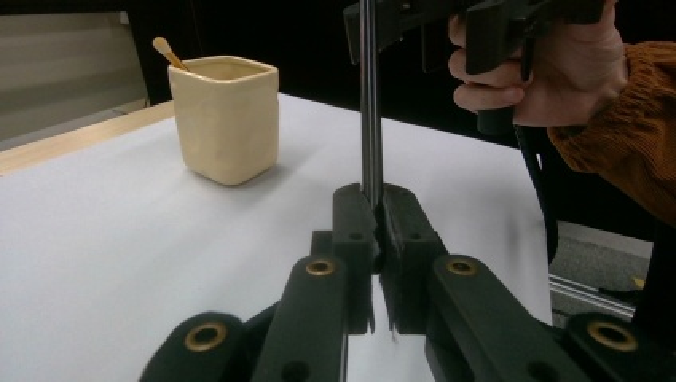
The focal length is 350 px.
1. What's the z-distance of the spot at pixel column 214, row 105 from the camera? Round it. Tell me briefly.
The z-distance from the camera to the spot at pixel column 214, row 105 is 12 inches.
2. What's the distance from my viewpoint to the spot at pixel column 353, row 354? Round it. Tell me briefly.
The spot at pixel column 353, row 354 sits 8 inches from the camera.
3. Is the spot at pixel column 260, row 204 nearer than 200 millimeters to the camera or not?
no
